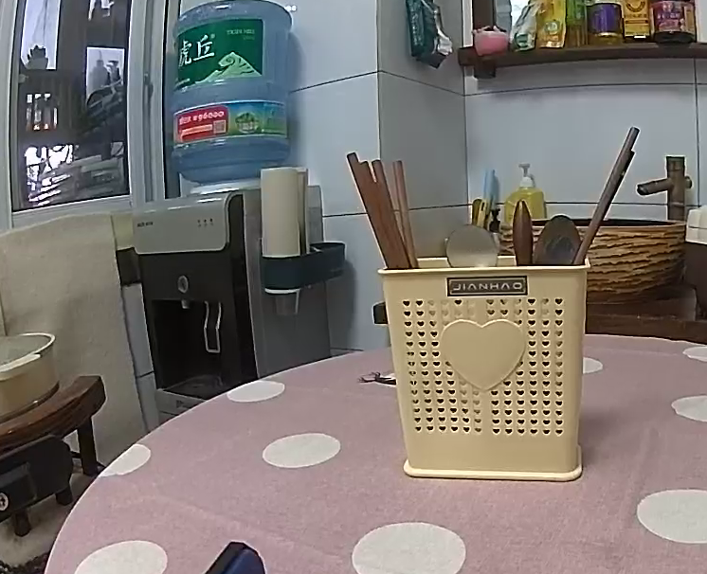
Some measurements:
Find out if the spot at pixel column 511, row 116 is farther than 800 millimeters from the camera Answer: yes
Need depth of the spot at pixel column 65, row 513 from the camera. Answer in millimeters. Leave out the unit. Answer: 637
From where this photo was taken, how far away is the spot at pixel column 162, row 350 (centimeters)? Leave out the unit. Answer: 125.0
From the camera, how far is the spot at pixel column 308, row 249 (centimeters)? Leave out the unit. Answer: 111.2
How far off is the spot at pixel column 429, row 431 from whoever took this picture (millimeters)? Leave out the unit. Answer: 409
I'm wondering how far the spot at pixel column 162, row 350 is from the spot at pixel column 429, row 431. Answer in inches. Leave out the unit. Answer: 38.2
